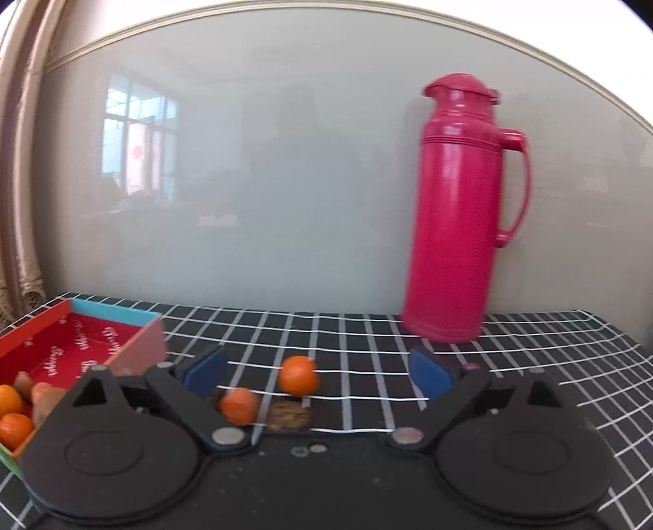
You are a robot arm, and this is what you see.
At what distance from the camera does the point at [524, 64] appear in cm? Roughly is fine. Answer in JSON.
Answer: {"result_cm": 39}
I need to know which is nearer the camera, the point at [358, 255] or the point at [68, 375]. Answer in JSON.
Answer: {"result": "point at [68, 375]"}
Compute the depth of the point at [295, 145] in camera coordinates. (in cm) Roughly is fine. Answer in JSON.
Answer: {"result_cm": 46}
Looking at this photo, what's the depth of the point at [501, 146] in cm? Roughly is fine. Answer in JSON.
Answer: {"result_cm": 34}
